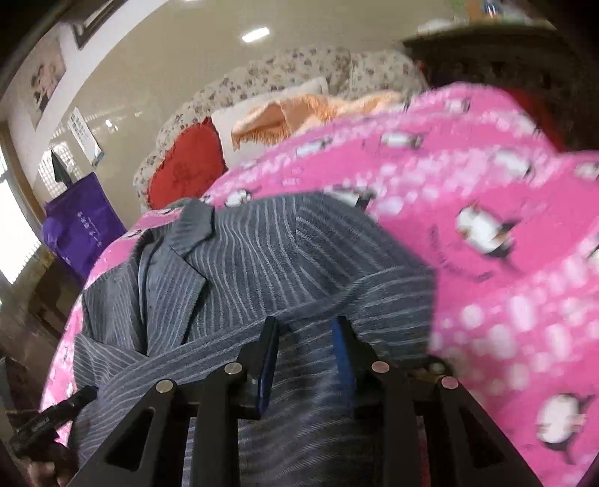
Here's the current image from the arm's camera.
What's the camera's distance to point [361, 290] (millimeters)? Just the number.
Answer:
125
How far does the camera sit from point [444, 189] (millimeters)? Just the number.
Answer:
145
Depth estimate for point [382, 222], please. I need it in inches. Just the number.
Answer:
5.9
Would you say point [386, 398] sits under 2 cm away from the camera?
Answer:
No.
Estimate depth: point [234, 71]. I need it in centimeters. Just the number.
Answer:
62.2
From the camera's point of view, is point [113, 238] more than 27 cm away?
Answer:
Yes.
